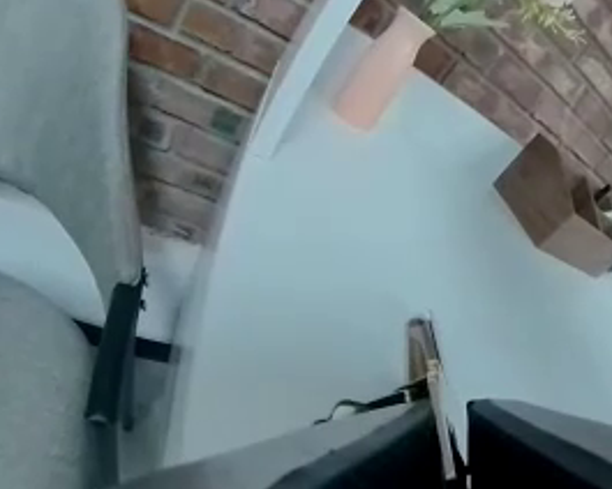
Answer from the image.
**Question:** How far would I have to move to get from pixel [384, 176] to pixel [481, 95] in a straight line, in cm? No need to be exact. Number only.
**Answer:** 32

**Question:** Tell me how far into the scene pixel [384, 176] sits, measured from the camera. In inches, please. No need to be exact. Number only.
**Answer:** 12

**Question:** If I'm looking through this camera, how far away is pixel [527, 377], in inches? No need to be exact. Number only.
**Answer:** 8

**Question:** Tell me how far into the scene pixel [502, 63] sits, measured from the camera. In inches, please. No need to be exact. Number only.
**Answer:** 17

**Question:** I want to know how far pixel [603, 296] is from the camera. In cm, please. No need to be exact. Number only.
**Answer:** 40

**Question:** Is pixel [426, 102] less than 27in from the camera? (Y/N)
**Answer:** Y

